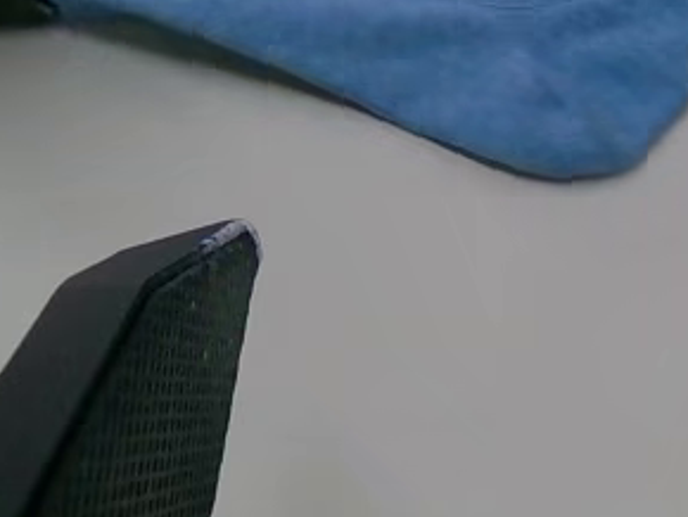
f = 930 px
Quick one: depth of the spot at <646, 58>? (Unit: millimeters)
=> The spot at <646, 58> sits about 231 millimeters away.
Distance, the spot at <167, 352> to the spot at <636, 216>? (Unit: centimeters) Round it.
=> I get 15 centimeters.
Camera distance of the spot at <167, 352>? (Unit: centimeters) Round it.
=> Around 8 centimeters.
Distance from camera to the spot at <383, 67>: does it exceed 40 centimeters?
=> no
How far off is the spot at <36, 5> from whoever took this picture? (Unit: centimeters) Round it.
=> Depth: 24 centimeters.
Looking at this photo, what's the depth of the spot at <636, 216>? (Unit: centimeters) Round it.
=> That's 20 centimeters.
